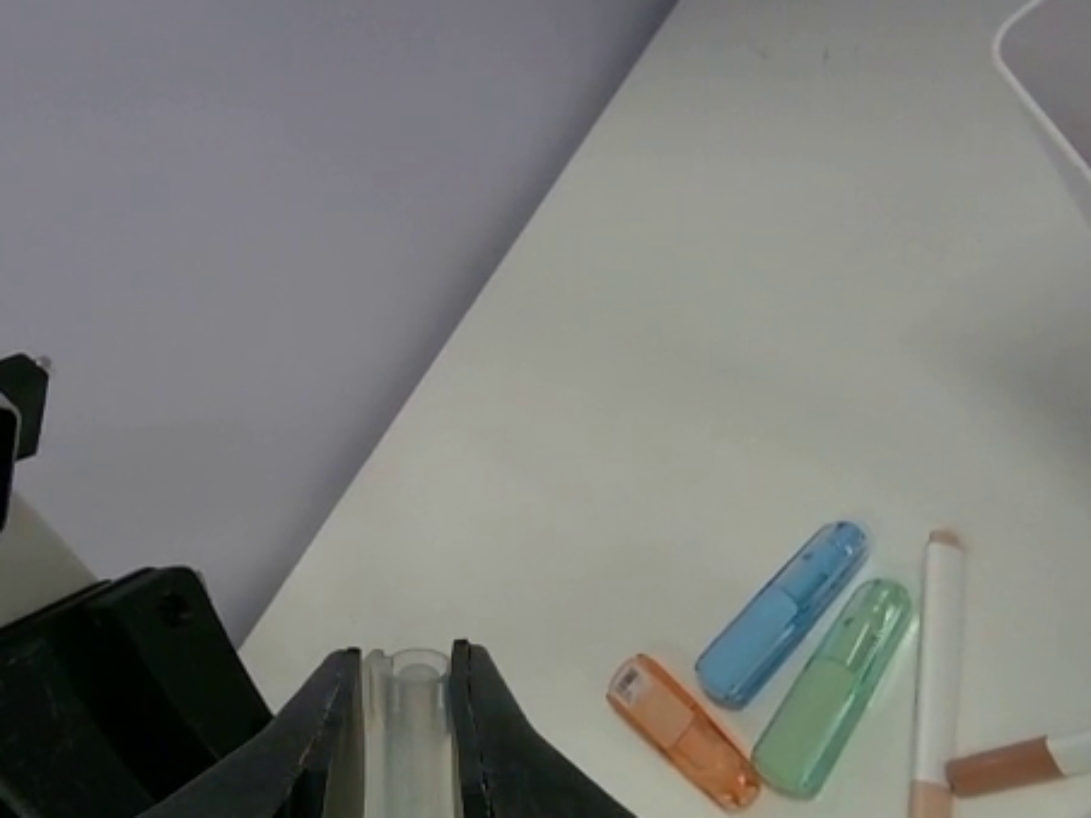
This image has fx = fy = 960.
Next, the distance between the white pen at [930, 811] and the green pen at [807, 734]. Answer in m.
about 0.049 m
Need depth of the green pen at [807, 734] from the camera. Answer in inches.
about 13.4 in
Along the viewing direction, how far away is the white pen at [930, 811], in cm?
about 30.2 cm
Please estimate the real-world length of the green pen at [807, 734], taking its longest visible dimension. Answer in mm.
about 85 mm
